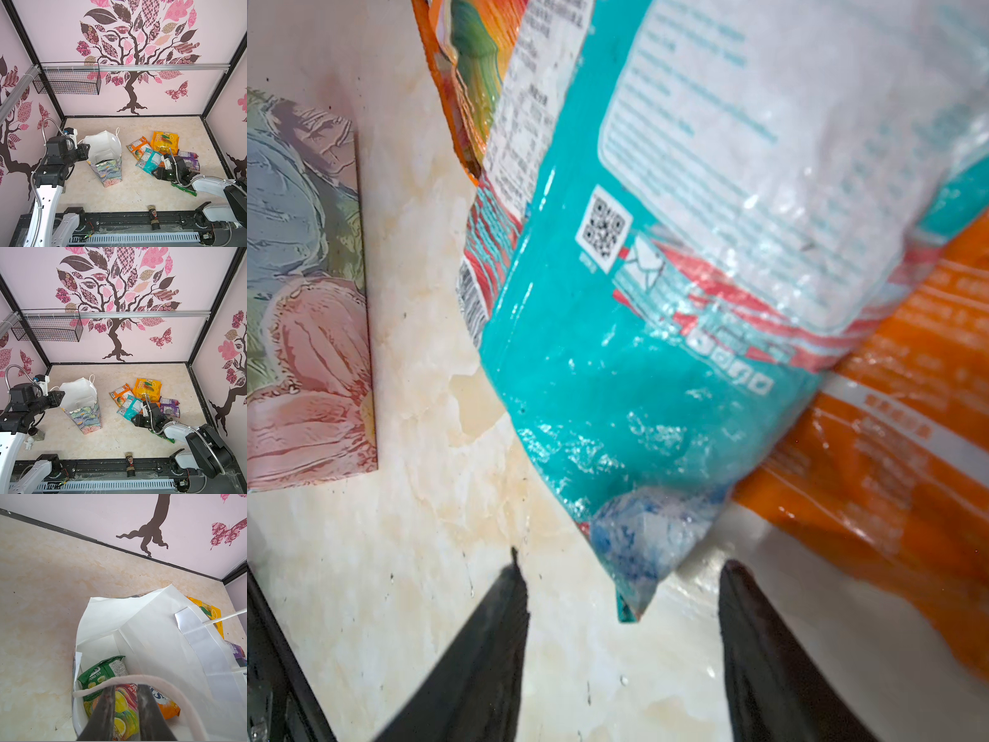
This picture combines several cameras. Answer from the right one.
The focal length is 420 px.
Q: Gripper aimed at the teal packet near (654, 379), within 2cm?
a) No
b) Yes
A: a)
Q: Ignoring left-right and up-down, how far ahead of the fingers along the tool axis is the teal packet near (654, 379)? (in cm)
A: 1.1cm
